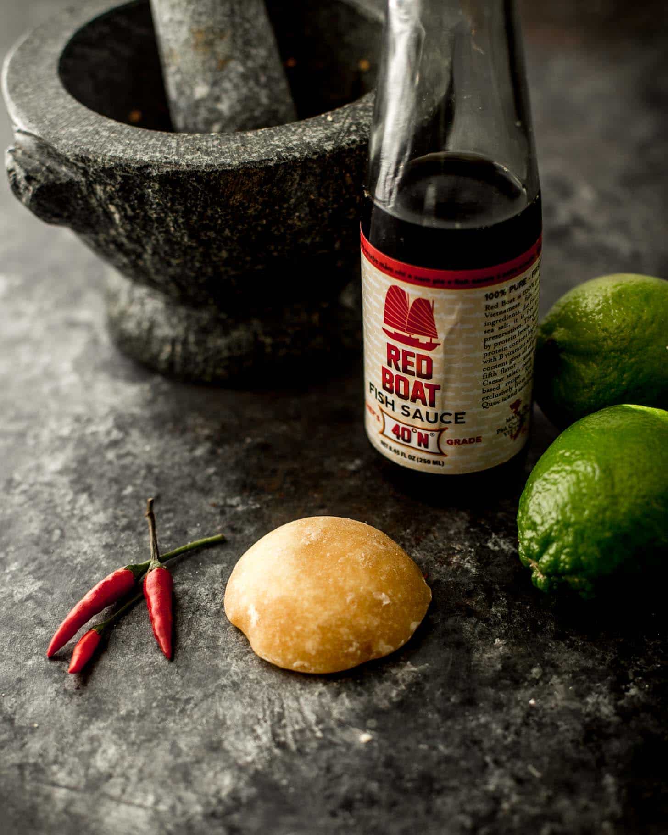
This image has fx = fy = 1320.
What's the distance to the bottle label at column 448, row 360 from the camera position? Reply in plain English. Roughly 16.0 inches.
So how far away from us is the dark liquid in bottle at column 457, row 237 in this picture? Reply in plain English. Looks like 15.3 inches.
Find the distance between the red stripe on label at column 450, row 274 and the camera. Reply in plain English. About 15.4 inches.
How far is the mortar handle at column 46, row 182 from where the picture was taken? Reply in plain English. Roughly 17.0 inches.
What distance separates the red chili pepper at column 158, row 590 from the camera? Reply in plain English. Estimated at 16.5 inches.
